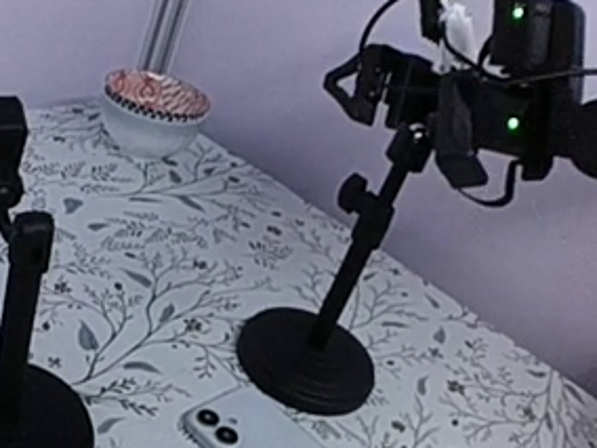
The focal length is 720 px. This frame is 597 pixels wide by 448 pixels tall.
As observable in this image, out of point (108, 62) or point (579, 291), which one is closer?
point (579, 291)

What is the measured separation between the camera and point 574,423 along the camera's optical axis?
24.52 inches

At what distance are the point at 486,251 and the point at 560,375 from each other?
16.6cm

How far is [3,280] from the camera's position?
51.2cm

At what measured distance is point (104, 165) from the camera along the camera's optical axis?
0.73 m

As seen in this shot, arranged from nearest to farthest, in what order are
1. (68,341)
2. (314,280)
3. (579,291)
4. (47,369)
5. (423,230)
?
(47,369) < (68,341) < (314,280) < (579,291) < (423,230)

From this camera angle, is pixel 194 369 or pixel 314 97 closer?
pixel 194 369

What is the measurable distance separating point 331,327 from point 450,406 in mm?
134

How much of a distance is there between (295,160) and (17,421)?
569 mm

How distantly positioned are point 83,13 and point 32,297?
576 millimetres

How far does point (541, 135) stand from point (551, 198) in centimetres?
25.8

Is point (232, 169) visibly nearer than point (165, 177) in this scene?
No

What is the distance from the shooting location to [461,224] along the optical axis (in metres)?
0.80

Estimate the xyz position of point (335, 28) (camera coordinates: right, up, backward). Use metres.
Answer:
(0.044, 0.230, -0.824)

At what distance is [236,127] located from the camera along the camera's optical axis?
92.6 cm

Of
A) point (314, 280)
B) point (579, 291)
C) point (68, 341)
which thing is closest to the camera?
point (68, 341)

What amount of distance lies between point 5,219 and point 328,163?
0.55 meters

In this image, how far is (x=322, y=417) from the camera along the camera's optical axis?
509 mm

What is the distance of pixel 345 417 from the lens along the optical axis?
20.39 inches

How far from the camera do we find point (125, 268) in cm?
58.5

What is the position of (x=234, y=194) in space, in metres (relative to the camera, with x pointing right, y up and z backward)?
(-0.070, 0.032, -0.779)

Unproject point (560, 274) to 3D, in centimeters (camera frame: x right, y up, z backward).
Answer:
(28.6, -5.1, -74.7)

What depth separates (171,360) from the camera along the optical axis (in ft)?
1.65
